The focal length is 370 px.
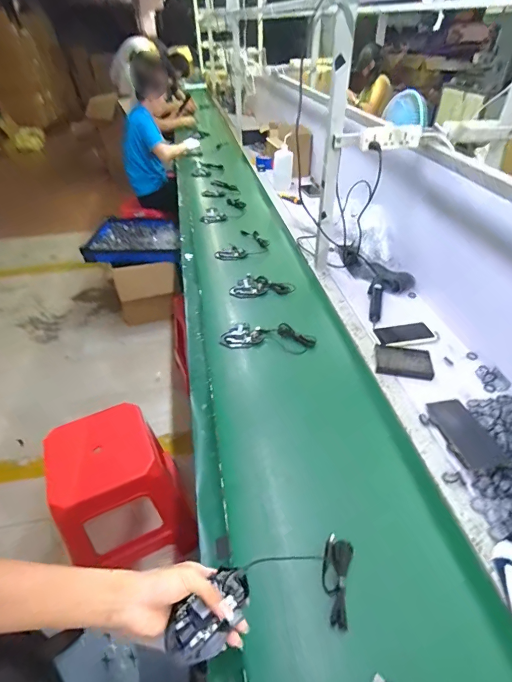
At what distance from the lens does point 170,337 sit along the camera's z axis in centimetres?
202.1

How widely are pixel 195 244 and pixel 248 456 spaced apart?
826 millimetres

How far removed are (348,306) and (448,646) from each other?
832mm

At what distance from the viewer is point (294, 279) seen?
1.197 metres

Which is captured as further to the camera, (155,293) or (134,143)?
(134,143)

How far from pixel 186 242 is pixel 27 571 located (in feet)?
4.058

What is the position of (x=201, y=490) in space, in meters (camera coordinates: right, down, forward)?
(-0.104, 0.284, 0.701)

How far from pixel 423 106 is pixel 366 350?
42.24 inches

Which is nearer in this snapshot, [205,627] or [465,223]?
[205,627]

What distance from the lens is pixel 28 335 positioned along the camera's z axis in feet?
6.686

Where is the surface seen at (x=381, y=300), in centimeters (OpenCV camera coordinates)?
(37.6, -12.0, 110.9)

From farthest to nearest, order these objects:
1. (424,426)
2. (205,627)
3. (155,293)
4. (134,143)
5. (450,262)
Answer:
(134,143) > (155,293) > (450,262) > (424,426) > (205,627)

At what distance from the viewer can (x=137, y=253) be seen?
1932 millimetres

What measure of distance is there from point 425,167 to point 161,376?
1.418 m

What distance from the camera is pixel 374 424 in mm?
1092

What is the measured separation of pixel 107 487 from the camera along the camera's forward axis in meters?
0.996

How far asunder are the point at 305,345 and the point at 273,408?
0.263m

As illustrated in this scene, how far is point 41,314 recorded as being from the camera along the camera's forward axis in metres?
2.094

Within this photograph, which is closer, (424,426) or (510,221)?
(424,426)

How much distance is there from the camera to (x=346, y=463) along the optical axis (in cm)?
108.9

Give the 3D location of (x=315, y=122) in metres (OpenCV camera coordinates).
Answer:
(0.298, -1.100, 1.858)

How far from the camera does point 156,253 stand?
196.0cm

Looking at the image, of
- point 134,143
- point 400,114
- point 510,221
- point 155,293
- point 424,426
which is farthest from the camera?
point 134,143
